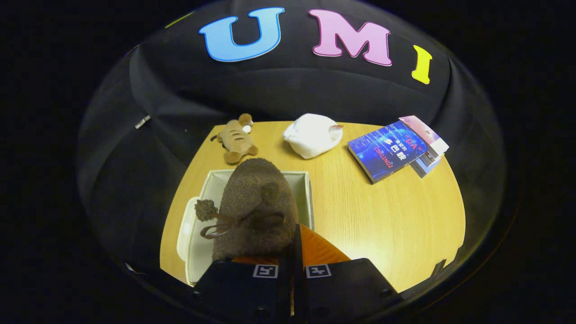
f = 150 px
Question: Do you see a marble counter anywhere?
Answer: no

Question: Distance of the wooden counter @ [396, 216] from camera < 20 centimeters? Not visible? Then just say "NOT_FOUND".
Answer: no

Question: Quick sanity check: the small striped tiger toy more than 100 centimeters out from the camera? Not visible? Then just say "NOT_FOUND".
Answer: no

